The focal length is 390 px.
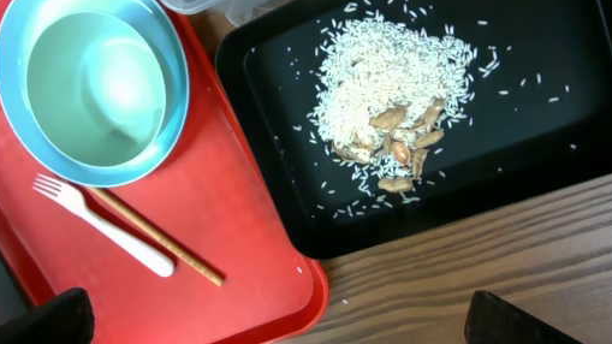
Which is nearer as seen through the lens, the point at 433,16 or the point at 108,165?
the point at 433,16

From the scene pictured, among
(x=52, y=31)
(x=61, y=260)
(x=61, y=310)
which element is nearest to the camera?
(x=61, y=310)

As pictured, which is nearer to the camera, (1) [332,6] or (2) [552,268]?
(1) [332,6]

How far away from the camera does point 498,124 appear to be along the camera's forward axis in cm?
30.3

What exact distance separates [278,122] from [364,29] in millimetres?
99

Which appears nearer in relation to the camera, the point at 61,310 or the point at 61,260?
the point at 61,310

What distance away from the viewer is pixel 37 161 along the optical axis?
1.200 ft

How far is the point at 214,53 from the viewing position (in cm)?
31.8

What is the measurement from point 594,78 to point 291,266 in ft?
0.899

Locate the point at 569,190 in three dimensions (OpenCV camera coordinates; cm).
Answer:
(20.2, 1.4, 31.2)

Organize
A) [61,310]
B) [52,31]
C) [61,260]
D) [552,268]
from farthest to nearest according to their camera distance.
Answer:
1. [61,260]
2. [552,268]
3. [52,31]
4. [61,310]

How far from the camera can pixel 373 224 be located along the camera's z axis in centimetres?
33.0

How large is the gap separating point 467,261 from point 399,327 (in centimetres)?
8.6

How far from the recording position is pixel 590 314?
0.334 metres

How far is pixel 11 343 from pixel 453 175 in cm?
30.5

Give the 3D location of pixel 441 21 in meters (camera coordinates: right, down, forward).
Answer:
(0.099, -0.111, 0.290)

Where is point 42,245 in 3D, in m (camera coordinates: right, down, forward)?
(-0.277, 0.078, 0.391)

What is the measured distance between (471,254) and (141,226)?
0.971ft

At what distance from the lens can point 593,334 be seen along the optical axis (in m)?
0.338

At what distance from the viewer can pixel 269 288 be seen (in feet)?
1.198

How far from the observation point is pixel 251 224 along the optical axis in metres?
0.351

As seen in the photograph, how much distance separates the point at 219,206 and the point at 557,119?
27.8 centimetres

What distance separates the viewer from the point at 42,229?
385 millimetres
